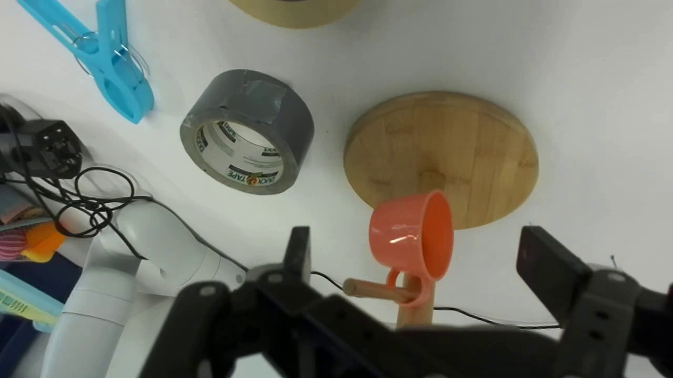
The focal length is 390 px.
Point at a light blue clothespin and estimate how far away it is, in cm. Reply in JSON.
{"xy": [105, 60], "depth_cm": 30.5}
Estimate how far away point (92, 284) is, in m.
0.455
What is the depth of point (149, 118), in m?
0.383
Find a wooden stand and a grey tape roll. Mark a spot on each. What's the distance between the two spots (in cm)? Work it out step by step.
Wooden stand: at (473, 158), depth ≈ 29.4 cm
Grey tape roll: at (268, 105), depth ≈ 28.0 cm
Difference across the image ≈ 15.8 cm
Depth difference = 29.4 - 28.0 = 1.4 cm
Total distance = √(difference across the image² + depth difference²) = √(15.8² + 1.4²) = 15.9 cm
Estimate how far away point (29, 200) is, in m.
0.584
